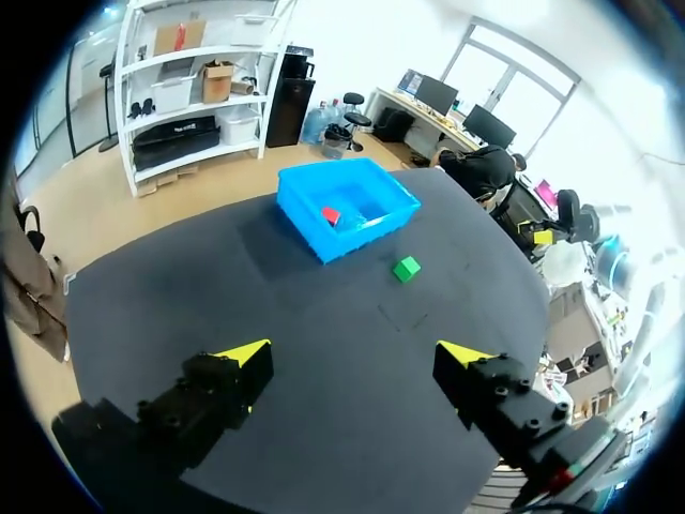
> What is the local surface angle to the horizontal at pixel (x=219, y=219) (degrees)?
0°
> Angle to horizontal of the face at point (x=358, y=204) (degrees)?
2°
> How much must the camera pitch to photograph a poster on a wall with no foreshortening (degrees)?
48°
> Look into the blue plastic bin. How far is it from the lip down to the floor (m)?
0.068 m
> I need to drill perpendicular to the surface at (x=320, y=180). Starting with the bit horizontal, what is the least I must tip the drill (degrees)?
6°
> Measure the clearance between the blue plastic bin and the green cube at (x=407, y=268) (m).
0.054 m
